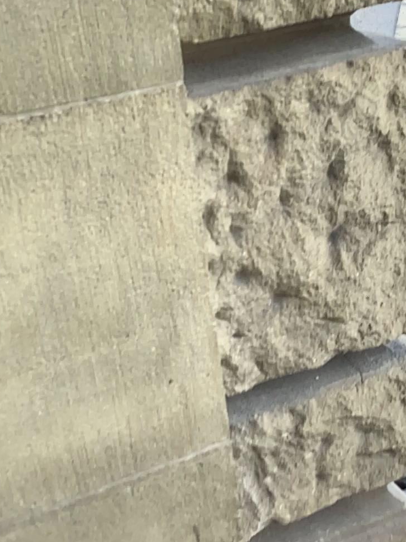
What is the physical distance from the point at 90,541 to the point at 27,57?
0.65m

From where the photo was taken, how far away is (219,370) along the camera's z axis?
3.91 ft

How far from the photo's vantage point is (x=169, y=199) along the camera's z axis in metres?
1.06

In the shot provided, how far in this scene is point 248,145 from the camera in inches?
45.3

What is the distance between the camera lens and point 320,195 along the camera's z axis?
4.01ft

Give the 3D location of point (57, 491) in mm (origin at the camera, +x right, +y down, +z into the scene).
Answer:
(-187, 282, 1150)

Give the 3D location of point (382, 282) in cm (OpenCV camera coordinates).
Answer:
(27, 2, 132)

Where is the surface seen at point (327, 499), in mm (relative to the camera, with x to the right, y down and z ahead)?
(204, 373, 1447)

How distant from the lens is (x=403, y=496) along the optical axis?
64.1 inches

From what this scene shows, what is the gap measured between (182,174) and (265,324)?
301mm

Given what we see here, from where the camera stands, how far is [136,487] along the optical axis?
1.20 metres

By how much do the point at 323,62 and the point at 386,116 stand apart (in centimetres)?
12

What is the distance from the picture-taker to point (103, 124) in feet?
3.24

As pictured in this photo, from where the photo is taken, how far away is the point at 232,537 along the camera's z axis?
4.27 feet

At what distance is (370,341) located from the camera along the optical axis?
1353 mm
